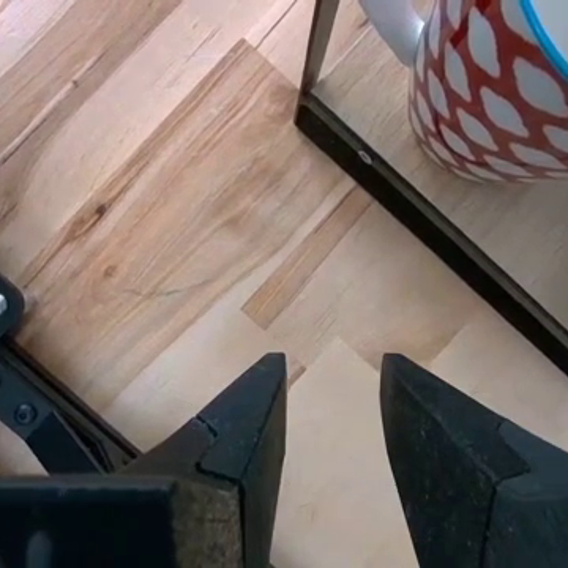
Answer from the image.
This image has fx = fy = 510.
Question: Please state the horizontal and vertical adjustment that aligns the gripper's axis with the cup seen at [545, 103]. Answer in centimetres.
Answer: 4.5cm right, then 5.5cm up

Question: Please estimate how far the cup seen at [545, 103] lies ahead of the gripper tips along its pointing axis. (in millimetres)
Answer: roughly 23mm

